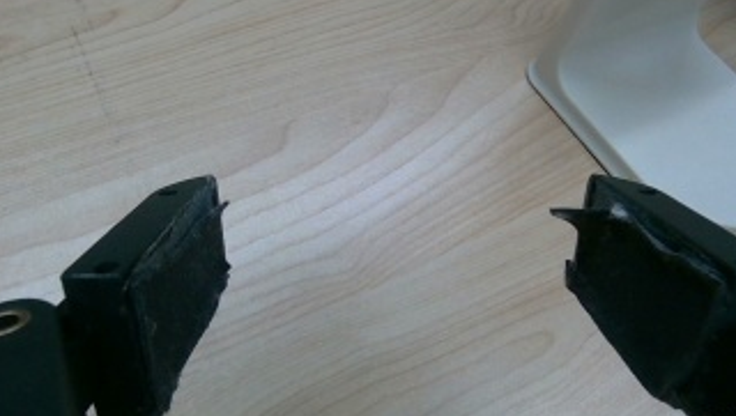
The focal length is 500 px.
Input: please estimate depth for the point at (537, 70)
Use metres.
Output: Somewhere near 0.256 metres.
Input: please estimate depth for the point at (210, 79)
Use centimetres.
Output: Depth: 23.4 centimetres.
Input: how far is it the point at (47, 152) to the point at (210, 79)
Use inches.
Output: approx 3.0 inches
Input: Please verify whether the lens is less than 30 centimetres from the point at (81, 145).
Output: Yes.
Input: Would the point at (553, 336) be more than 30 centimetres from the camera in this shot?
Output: No.
